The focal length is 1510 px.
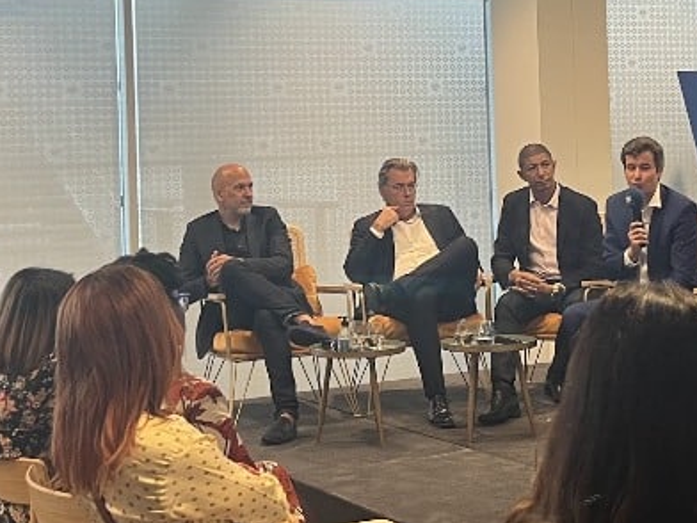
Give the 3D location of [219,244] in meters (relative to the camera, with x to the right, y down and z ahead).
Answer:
(-0.66, -0.09, 7.74)

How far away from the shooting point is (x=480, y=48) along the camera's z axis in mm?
9455

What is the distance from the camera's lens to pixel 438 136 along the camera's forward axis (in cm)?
935

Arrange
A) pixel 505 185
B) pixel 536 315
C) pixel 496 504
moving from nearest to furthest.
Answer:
pixel 496 504 → pixel 536 315 → pixel 505 185

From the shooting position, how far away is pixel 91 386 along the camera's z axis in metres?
3.11

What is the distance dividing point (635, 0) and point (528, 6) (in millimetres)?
911

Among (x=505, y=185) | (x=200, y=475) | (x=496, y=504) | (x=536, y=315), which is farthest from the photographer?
(x=505, y=185)

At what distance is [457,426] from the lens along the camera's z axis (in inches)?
299

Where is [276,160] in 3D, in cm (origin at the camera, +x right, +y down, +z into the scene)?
(-42, -59, 881)

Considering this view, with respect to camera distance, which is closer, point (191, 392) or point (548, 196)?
point (191, 392)

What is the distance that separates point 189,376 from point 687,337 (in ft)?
5.33

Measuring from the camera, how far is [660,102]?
978cm

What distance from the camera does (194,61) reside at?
858 cm

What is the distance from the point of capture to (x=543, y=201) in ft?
26.2

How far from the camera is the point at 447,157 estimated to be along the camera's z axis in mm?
9385

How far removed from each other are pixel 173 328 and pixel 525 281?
4654 millimetres

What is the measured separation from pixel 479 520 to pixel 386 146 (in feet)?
12.8

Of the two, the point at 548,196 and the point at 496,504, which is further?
the point at 548,196

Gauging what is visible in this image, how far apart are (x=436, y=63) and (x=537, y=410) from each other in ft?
7.98

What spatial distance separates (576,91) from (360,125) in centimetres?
137

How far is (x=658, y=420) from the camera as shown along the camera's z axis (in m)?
2.07

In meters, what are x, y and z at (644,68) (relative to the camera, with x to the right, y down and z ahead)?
(1.93, -1.26, 9.70)

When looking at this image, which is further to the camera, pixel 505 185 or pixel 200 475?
pixel 505 185
